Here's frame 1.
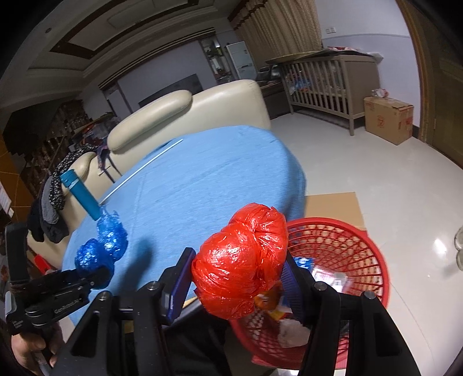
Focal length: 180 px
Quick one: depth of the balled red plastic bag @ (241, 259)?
0.096 m
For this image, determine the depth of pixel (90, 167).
0.804 m
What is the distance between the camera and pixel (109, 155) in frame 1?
0.796 m
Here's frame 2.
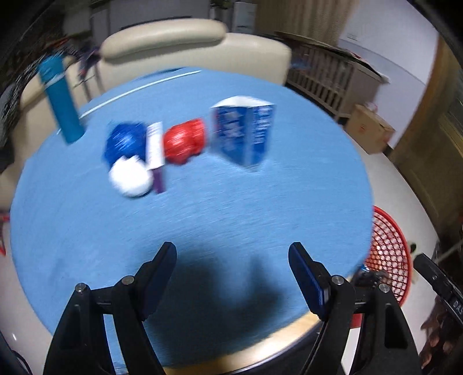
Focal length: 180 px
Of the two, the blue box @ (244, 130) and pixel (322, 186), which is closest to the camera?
the blue box @ (244, 130)
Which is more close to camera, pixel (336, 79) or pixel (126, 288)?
pixel (126, 288)
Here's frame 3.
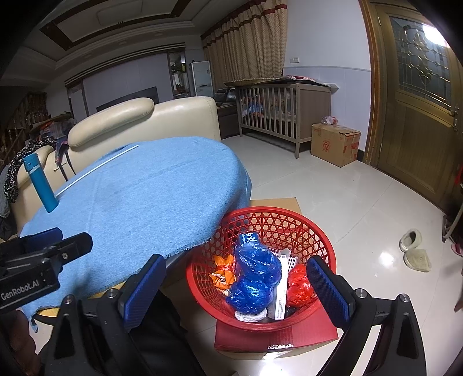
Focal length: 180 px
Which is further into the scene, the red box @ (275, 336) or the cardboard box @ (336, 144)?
the cardboard box
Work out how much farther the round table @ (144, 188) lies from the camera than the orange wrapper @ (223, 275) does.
0.071 m
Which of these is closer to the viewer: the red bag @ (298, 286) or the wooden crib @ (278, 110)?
the red bag
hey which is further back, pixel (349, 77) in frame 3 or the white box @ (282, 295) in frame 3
pixel (349, 77) in frame 3
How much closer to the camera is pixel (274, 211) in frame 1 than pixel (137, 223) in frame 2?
0.064 m
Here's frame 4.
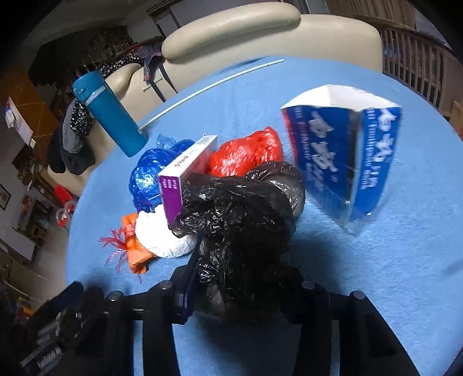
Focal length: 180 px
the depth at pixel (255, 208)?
0.089 m
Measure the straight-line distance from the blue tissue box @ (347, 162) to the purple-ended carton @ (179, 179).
0.094 m
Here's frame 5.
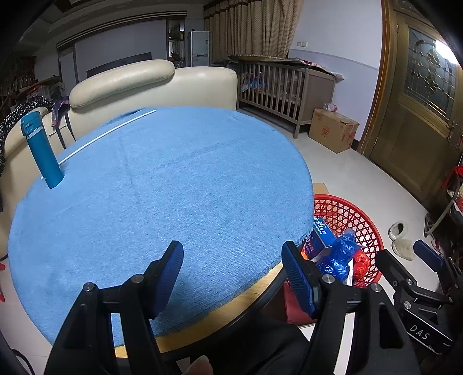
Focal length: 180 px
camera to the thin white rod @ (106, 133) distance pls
0.524 m
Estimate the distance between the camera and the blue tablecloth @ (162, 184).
0.313 m
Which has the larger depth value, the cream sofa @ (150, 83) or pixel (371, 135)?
pixel (371, 135)
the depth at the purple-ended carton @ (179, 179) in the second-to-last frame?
0.096 m
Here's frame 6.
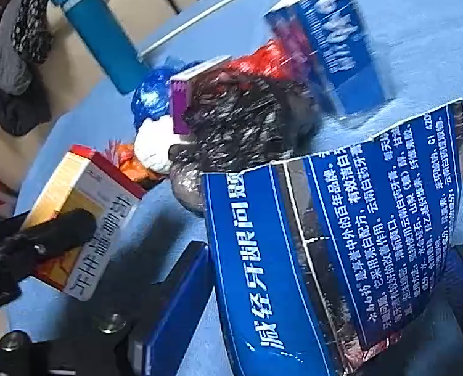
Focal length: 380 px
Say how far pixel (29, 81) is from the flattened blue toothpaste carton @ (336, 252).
1.245 m
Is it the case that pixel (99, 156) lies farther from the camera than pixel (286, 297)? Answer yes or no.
yes
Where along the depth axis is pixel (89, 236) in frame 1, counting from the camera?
0.450 m
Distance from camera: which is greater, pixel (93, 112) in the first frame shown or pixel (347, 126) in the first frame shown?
pixel (93, 112) in the first frame shown
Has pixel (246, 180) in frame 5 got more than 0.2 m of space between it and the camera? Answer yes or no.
yes
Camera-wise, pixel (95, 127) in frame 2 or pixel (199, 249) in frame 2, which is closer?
pixel (199, 249) in frame 2
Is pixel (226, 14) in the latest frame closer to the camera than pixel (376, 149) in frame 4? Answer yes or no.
no
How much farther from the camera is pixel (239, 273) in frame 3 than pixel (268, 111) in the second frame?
0.099 m
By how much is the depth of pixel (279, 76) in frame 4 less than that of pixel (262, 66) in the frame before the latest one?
1.417 m
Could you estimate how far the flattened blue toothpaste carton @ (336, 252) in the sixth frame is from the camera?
0.092 m
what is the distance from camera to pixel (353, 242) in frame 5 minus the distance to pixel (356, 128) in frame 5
-1.383 m
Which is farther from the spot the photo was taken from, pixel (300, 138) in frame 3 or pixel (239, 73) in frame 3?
pixel (239, 73) in frame 3
